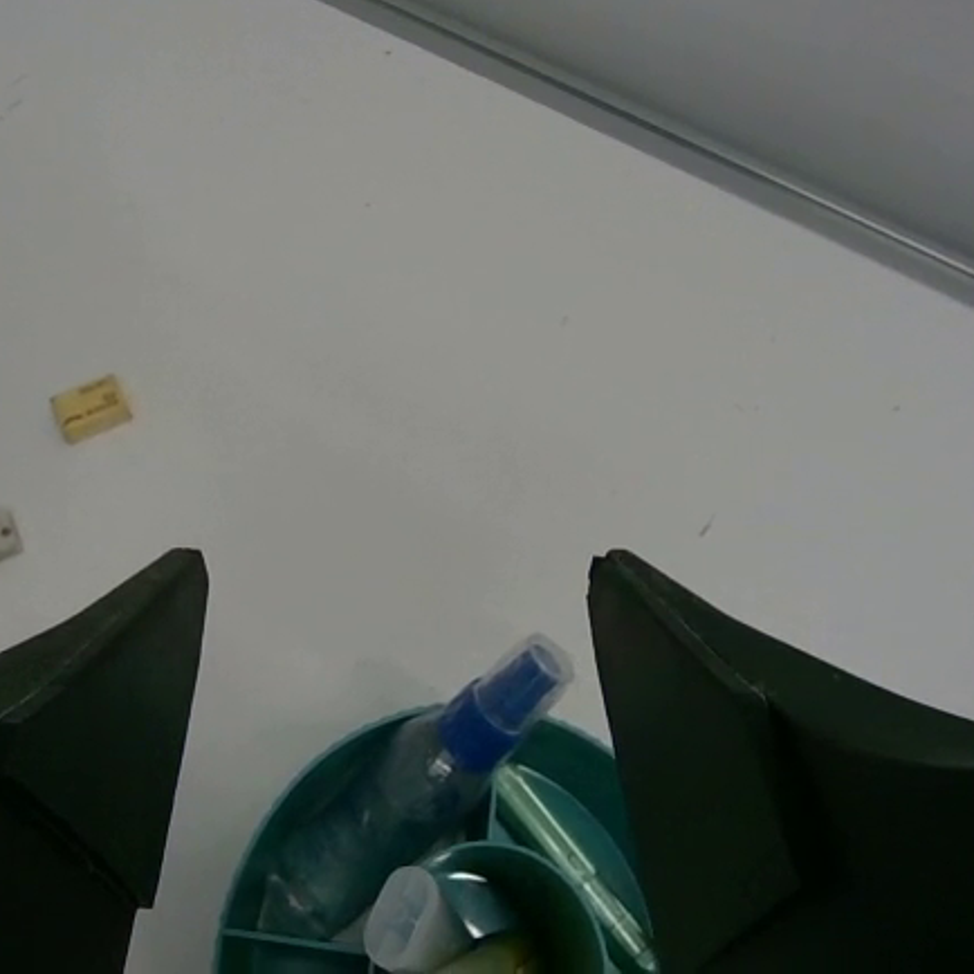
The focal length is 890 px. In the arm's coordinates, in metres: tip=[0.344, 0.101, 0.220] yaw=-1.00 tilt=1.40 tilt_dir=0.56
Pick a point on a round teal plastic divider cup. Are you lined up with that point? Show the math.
Round teal plastic divider cup: pixel (555, 916)
Where the gripper would land, going straight down: (384, 754)
Gap right in the image ≈ 0.047 m
Gap up in the image ≈ -0.045 m
Image right, in the arm's axes = (cos(yaw), sin(yaw)) = (cos(-1.00), sin(-1.00)) = (0.540, -0.841)
Image up, in the arm's axes = (-sin(yaw), cos(yaw)) = (0.841, 0.540)
Move = gap right × image right + gap up × image up = 0.047 × (0.540, -0.841) + (-0.045) × (0.841, 0.540) = (-0.012, -0.064) m
Target = tip + move = (0.344, 0.101) + (-0.012, -0.064) = (0.332, 0.037) m
Length of the move = √((-0.012)² + (-0.064)²) = 0.065 m
Lined up (within 0.02 m)? 0.065 ≥ 0.02, so no
